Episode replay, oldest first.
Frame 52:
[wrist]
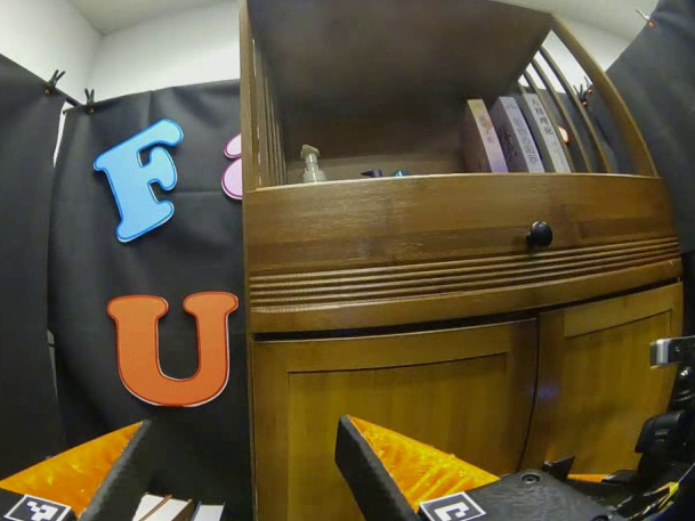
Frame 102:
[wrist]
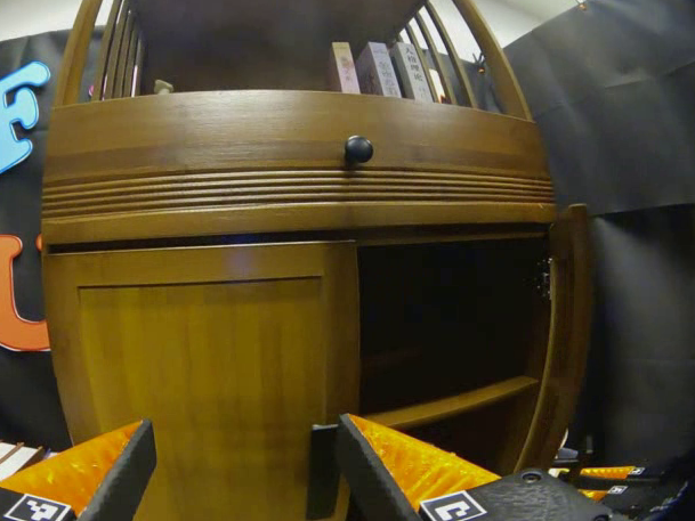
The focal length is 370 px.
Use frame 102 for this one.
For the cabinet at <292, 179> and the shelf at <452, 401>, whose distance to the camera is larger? shelf
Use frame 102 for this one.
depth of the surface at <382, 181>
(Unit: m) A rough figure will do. 0.31
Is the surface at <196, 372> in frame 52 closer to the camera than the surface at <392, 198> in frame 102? no
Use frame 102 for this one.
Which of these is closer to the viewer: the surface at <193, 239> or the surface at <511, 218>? surface at <193, 239>
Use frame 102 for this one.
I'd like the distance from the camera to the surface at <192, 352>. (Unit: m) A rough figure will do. 0.26
